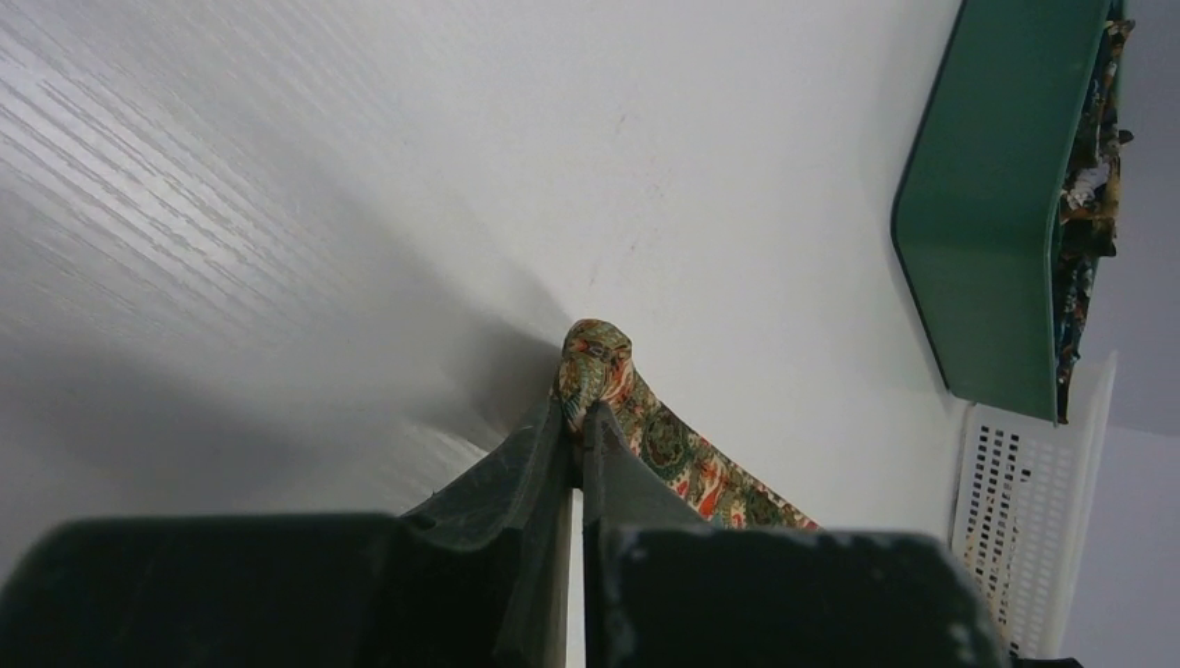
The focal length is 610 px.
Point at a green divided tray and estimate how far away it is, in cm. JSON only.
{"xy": [990, 156], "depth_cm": 34.5}
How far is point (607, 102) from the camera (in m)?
0.182
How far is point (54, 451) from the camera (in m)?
0.099
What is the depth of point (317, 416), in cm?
13.1
